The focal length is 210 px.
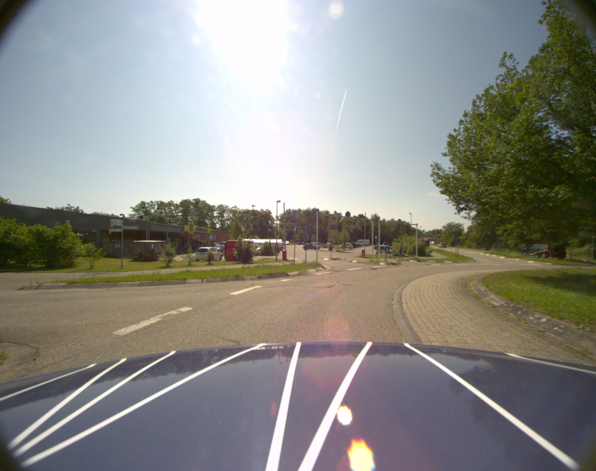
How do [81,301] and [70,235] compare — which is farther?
[70,235]

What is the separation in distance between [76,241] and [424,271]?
24.1 m

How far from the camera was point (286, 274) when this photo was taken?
10.8 meters

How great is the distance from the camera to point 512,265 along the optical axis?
716 inches

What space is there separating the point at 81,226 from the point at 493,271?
139 ft

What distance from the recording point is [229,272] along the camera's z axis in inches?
473

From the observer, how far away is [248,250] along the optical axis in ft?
63.4

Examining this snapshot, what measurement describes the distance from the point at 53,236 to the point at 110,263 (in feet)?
16.2

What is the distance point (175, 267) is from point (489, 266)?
83.9ft

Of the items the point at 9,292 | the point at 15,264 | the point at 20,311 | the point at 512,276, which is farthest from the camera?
the point at 15,264

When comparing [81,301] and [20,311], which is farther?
[81,301]

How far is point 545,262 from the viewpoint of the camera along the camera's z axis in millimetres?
19653

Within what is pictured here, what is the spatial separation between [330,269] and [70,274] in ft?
50.4

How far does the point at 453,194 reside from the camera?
35.2 feet

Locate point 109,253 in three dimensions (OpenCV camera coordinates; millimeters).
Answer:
(-24159, 1995, 26634)

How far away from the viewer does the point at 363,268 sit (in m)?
14.6

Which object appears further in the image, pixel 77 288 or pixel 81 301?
pixel 77 288

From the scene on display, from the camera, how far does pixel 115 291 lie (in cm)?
759

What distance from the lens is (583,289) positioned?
671 centimetres

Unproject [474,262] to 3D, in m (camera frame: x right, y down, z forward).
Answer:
(18.01, 2.58, 21.47)

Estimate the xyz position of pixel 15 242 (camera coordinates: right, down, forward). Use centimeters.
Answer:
(-1827, 30, 1345)

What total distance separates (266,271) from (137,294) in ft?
20.1

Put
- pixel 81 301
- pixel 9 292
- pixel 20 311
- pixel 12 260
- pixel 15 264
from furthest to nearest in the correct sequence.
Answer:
pixel 15 264 → pixel 12 260 → pixel 9 292 → pixel 81 301 → pixel 20 311
